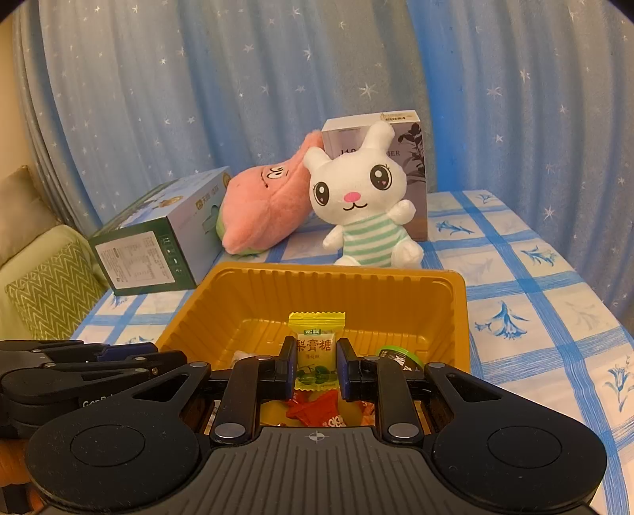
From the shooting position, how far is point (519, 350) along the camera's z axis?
0.239 metres

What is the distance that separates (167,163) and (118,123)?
287 millimetres

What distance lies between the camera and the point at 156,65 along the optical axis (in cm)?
54.4

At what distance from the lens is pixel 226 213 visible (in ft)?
1.474

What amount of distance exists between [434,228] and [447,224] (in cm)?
2.7

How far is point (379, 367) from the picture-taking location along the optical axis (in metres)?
0.091

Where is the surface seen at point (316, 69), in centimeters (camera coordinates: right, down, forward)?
(0.0, -44.4, 53.4)

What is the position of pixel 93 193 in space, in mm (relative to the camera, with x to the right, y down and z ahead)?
(-937, -341, 954)

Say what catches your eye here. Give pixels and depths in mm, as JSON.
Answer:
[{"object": "yellow candy", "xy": [316, 349], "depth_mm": 140}]

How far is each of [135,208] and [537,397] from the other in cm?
65.9

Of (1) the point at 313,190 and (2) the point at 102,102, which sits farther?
(2) the point at 102,102

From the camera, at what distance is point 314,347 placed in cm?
14.0

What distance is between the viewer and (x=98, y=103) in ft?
2.298

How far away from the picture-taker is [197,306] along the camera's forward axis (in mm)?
298

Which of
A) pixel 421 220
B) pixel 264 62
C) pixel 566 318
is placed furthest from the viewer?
pixel 264 62

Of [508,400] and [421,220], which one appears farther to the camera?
[421,220]

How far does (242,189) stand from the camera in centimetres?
44.8
